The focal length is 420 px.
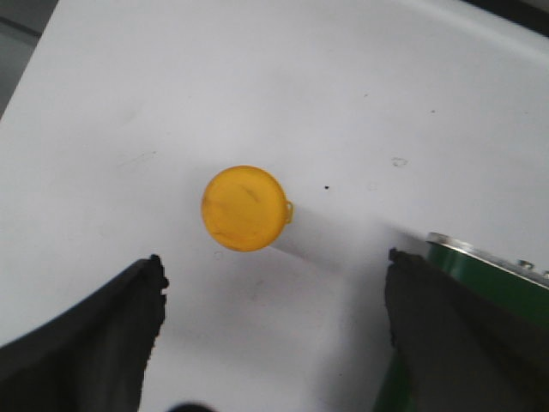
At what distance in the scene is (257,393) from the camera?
0.247 meters

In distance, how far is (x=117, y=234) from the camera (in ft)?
0.821

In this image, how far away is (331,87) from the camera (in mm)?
267

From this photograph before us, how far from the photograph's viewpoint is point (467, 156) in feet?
0.882

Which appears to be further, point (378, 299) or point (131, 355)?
point (378, 299)

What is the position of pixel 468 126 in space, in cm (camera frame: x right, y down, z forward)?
(12.4, -3.9, 27.1)

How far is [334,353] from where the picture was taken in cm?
25.2

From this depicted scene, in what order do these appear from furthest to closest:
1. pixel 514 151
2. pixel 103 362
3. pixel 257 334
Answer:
pixel 514 151 → pixel 257 334 → pixel 103 362

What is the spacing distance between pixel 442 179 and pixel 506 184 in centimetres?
4.2

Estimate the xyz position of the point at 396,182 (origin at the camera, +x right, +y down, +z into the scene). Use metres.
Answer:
(0.076, -0.003, 0.264)

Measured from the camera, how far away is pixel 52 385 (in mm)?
67

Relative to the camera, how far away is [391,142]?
0.267 metres

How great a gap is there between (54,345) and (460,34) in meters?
0.288

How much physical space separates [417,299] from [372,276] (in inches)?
6.35

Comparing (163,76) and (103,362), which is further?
(163,76)

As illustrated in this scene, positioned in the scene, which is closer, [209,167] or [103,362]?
[103,362]

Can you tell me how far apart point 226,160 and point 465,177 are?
151 mm

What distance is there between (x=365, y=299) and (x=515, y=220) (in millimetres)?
108

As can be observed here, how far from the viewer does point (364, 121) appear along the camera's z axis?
267mm

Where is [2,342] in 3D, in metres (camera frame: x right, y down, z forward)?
(-0.155, 0.088, 0.240)

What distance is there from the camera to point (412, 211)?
26.3cm

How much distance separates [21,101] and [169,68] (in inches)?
3.54

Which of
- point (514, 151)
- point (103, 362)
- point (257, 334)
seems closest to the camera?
point (103, 362)
